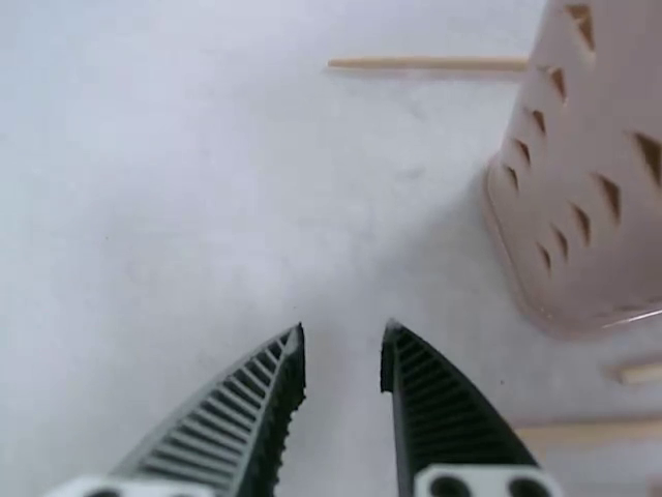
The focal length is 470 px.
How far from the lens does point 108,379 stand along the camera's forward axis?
0.18 metres

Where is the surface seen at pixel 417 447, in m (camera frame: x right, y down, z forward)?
(0.016, 0.034, 0.079)

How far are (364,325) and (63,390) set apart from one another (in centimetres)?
12.0

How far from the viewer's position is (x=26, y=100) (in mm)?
222

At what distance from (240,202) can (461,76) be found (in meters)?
0.11

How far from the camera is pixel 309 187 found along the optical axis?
193mm

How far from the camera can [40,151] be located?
214 mm

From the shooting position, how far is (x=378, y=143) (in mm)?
195

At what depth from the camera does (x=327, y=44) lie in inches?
8.19

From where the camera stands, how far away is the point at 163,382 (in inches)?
7.10

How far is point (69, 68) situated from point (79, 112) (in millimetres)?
25

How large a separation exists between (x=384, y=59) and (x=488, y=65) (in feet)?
0.14

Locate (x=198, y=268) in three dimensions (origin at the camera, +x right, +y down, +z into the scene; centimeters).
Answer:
(-4.9, 1.0, 18.9)

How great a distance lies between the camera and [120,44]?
0.22 metres
